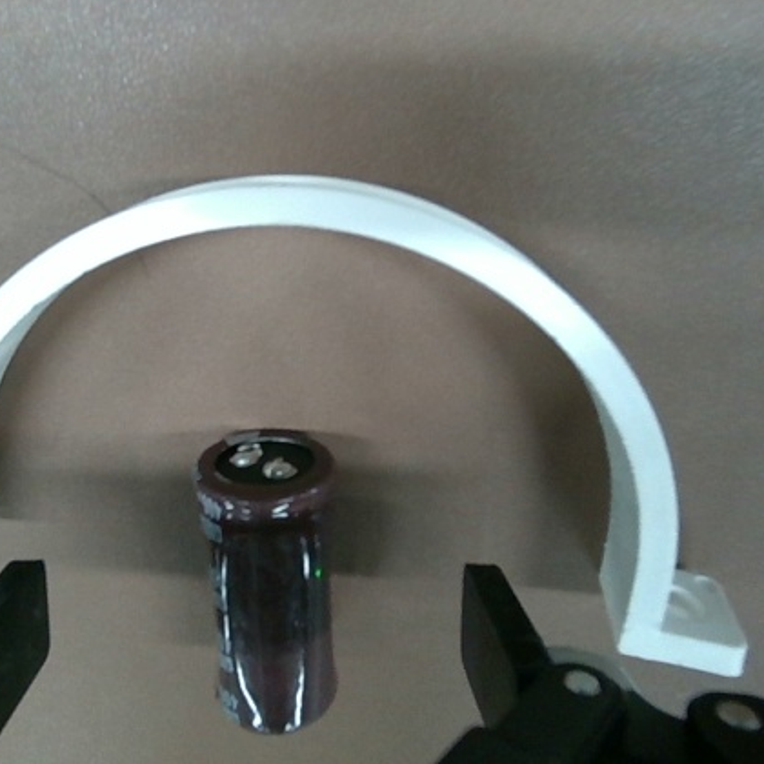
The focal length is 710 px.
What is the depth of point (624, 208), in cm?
14.1
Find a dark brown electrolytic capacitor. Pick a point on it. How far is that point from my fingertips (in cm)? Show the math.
Where the fingertips would meet: pixel (254, 601), depth ≈ 16.4 cm
Dark brown electrolytic capacitor: pixel (266, 590), depth ≈ 14.6 cm
Ahead = object depth − fingertip depth = 14.6 − 16.4 = -1.8 cm
Right of the fingertips ≈ 0.4 cm
Down from the fingertips ≈ -0.9 cm
Distance = √(ahead² + right² + down²) = √((-1.8)² + 0.4² + (-0.9)²) = 2.1 cm
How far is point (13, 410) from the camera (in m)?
0.166
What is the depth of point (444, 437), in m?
0.161
